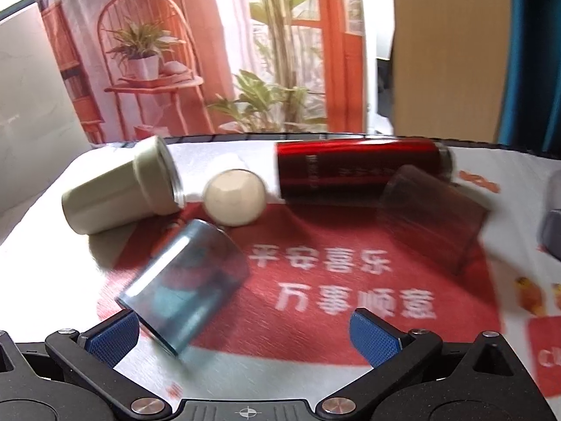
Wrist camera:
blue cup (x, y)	(186, 283)
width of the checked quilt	No checked quilt in this image
